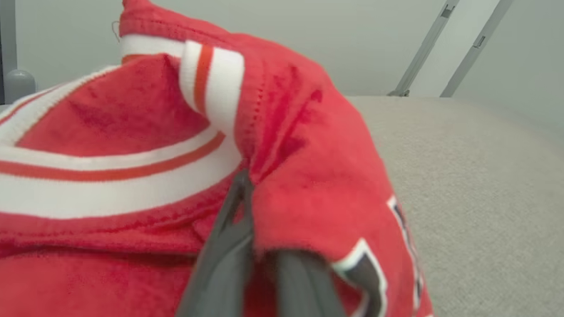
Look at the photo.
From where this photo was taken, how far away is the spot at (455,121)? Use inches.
19.5 in or so.
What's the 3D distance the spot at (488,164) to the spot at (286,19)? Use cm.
My estimate is 49.9 cm.
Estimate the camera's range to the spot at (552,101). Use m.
Around 0.812 m.
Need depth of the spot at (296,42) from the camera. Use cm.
Estimated at 78.4 cm.
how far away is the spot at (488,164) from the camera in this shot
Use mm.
Close to 389 mm.
